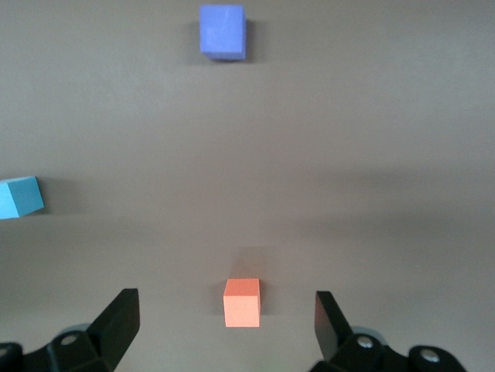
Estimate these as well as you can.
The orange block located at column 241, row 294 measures 6 centimeters across.
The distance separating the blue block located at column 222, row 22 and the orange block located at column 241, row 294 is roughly 43 centimeters.
